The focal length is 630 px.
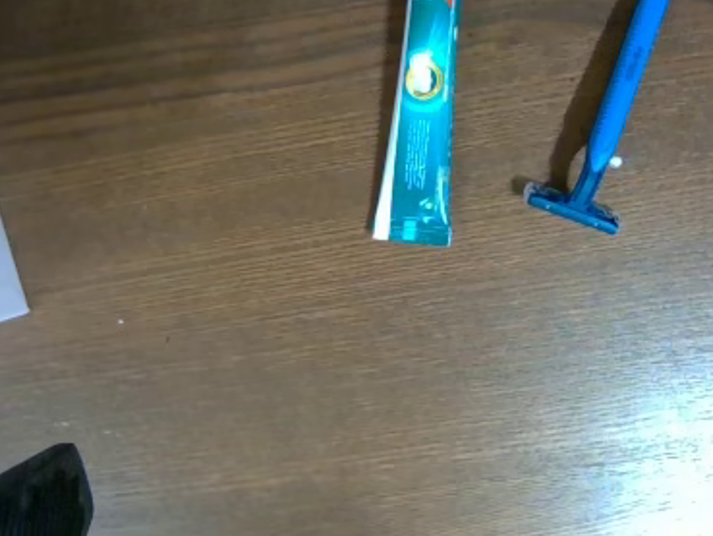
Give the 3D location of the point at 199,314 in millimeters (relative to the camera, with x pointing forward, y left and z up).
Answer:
(294, 72, -21)

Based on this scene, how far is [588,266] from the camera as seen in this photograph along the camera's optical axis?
0.28m

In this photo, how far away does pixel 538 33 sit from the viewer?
0.27 meters

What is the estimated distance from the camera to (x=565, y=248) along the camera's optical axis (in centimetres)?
27.7

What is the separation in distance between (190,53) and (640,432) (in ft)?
0.88

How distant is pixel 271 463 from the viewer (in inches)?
11.80

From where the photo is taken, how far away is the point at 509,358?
28.5 centimetres

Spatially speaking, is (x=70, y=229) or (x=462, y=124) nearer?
(x=462, y=124)

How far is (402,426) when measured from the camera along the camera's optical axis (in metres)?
0.29

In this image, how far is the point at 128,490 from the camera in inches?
12.09

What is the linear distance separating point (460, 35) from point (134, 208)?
0.17m

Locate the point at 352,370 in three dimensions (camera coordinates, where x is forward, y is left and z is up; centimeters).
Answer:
(29.1, 0.1, -4.7)

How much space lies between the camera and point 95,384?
303 mm

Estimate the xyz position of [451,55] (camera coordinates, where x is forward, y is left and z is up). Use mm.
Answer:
(255, -39, 88)

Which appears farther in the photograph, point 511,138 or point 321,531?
point 321,531

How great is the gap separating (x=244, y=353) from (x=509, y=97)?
16.7 centimetres

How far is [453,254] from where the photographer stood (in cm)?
28.2

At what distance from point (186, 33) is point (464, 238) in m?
0.15

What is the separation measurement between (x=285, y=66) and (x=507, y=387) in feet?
0.58

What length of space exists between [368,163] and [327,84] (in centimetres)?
3.9
